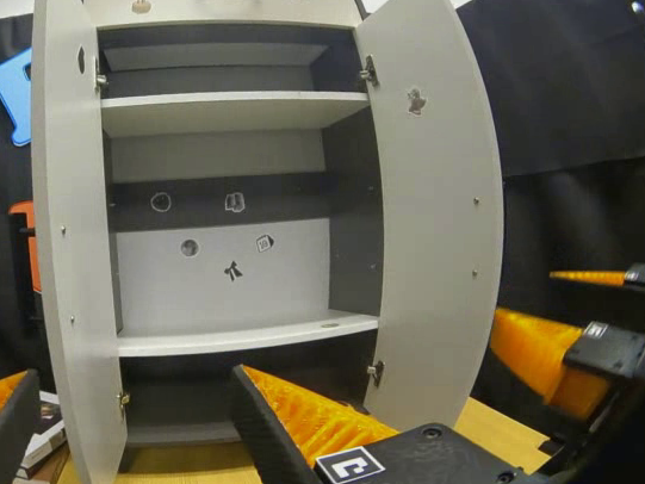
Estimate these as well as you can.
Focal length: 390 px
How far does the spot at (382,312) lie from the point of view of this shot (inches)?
Close to 25.6 inches.

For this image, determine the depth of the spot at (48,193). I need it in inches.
Around 9.3 inches.

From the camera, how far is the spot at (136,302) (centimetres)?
66.2 centimetres from the camera.

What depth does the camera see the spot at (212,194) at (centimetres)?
Roughly 71.5 centimetres from the viewpoint.

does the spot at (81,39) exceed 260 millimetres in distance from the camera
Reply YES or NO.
YES.

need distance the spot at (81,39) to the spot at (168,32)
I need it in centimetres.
They're about 21.0 centimetres apart.

